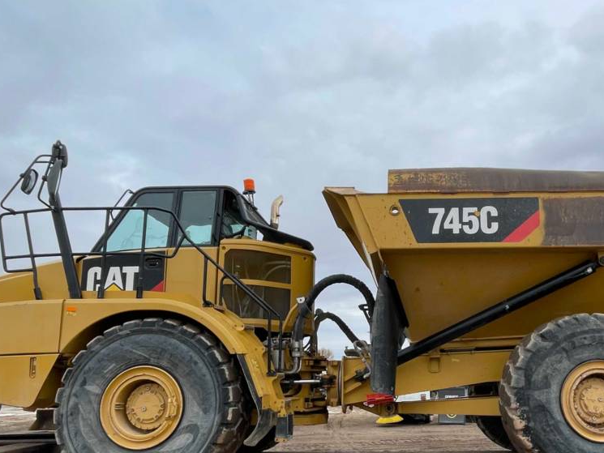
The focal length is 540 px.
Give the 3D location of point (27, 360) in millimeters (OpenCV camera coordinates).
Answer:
(-2281, 1183, 4985)

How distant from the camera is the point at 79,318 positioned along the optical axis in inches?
196

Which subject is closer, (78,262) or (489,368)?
(489,368)

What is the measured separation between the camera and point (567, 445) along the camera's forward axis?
12.6 ft

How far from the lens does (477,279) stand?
4.65 meters

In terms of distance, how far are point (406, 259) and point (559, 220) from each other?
136cm

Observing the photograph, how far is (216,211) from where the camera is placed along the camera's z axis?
223 inches

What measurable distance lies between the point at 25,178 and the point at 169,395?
2.30 meters

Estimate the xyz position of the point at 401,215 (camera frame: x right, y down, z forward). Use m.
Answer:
(0.87, -0.09, 4.59)

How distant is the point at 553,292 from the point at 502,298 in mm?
470

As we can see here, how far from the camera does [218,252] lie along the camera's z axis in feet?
17.9

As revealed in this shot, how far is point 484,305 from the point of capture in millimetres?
4810

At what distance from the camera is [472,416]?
5609mm

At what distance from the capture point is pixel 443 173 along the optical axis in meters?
4.68

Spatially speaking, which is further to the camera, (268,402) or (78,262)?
(78,262)

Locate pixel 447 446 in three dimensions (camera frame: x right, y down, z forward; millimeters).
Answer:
(2652, 4049, 9133)

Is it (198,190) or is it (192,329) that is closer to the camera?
(192,329)

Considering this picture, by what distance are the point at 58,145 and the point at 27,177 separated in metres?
0.40

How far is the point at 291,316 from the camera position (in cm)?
567

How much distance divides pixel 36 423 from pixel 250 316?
2.97 m

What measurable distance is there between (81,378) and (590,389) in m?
4.25
